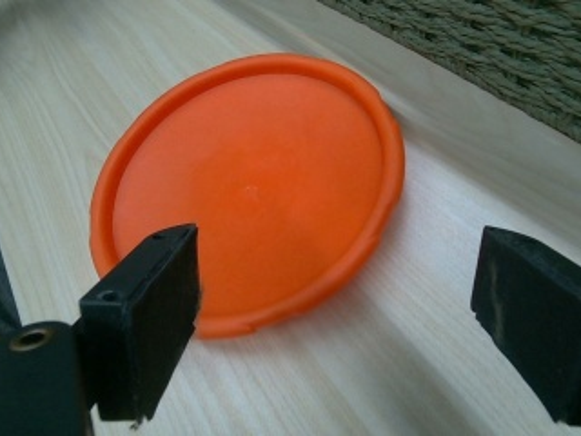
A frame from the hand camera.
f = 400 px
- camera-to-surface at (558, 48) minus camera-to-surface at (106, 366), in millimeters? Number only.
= 77
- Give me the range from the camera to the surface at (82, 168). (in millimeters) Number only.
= 247
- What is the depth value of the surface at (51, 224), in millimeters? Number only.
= 231
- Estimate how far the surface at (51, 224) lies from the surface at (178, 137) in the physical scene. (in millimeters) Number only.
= 94
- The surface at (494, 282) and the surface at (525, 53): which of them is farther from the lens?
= surface at (525, 53)
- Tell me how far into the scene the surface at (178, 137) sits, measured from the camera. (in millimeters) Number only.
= 213
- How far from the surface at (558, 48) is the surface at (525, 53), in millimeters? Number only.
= 15
